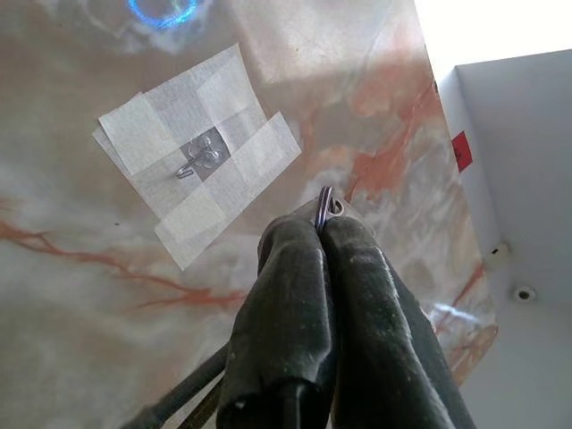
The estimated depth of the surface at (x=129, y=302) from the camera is 0.232 metres.
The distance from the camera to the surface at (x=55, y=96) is 0.185 metres.
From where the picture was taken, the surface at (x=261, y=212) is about 0.276 metres away.
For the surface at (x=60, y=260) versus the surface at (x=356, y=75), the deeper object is the surface at (x=356, y=75).
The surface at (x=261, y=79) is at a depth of 0.250 metres.
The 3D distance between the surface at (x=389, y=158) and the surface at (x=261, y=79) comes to 0.160 metres.
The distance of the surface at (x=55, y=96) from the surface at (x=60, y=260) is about 0.089 metres.
